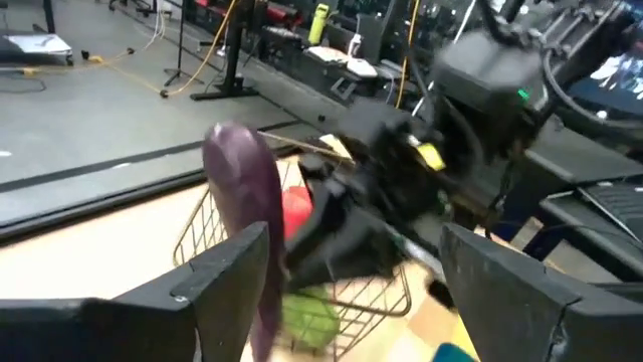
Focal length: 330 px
Comparing pixel column 136, row 76 and pixel column 40, row 126, the smaller distance from the camera belongs to pixel column 40, row 126.
From the viewpoint of this photo, pixel column 376, row 46 is 2.98 metres away.
Measured in 3D, the distance from pixel column 117, row 61 to pixel column 289, row 261 is 3.64 metres.
The segment joining pixel column 132, row 173 and pixel column 136, row 76 has a length of 1.49 metres.
